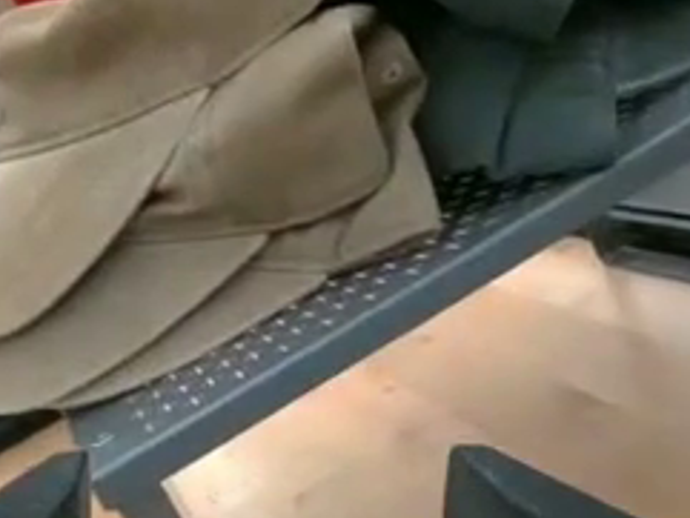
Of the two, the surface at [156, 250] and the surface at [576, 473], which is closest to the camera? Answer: The surface at [156, 250] is nearer the lens.
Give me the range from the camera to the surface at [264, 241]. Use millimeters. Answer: Around 330 millimeters.
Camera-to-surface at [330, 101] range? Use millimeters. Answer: Its depth is about 319 millimeters.
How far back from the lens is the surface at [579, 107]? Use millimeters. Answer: Close to 330 millimeters.
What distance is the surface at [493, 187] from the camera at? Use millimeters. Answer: Approximately 349 millimeters.
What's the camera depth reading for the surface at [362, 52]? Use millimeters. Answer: I'd say 333 millimeters.
